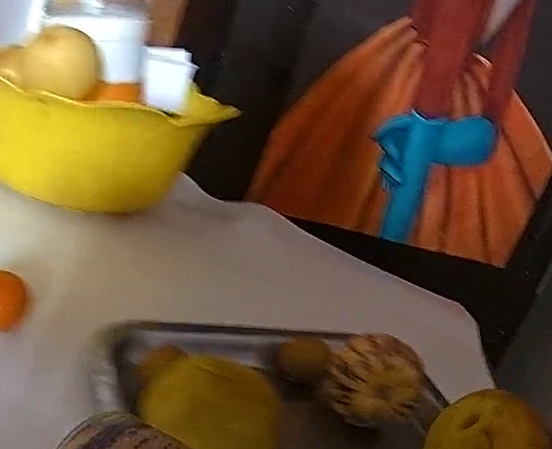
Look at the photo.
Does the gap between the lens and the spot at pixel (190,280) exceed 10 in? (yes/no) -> yes
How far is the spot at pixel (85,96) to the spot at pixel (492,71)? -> 77.4 cm
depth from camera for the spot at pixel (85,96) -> 38.8 cm
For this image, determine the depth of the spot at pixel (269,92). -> 83.0 cm
